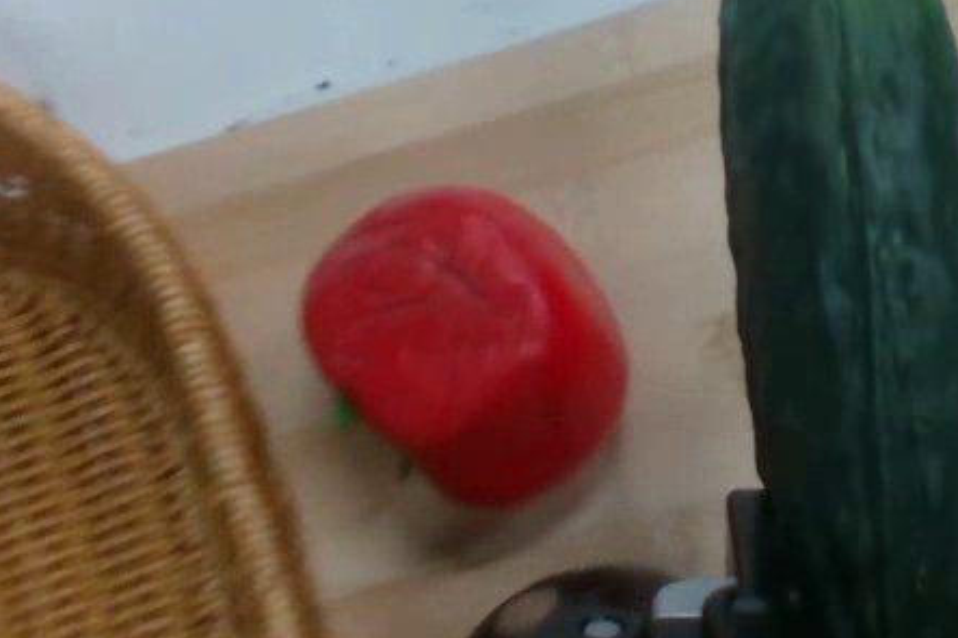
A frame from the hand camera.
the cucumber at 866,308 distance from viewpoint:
0.149 m.
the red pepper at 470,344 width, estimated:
0.081 m.
